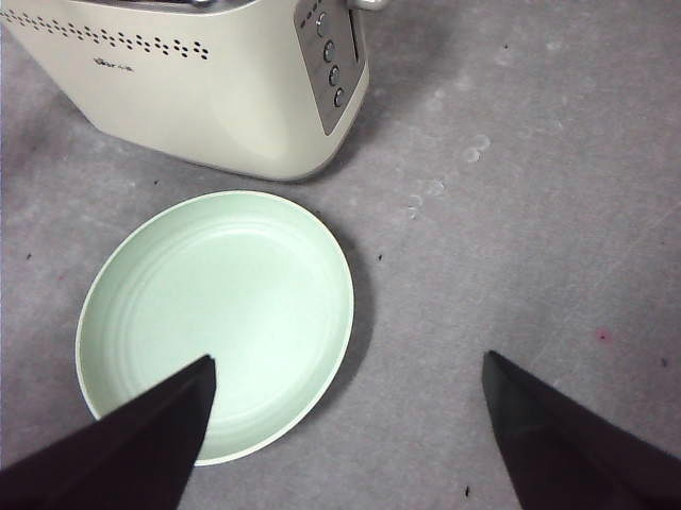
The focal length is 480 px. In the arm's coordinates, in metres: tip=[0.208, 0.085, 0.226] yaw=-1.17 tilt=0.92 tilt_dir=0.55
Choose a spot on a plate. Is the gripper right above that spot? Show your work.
Plate: at (214, 320)
Going straight down, the gripper lands at: (411, 470)
Offset right in the picture: about -0.140 m
Offset up in the picture: about 0.103 m
Picture right, in the arm's axes = (cos(yaw), sin(yaw)) = (cos(-1.17), sin(-1.17)) = (0.390, -0.921)
Picture up, in the arm's axes = (-sin(yaw), cos(yaw)) = (0.921, 0.390)
Move = offset right * picture right + offset up * picture up = -0.140 * (0.390, -0.921) + 0.103 * (0.921, 0.390) = (0.040, 0.169) m
New position = tip + move = (0.208, 0.085) + (0.040, 0.169) = (0.248, 0.254) m
Distance to move = sqrt(0.040^2 + 0.169^2) = 0.174 m
Lined up (within 0.02 m)? 0.174 >= 0.02, so no
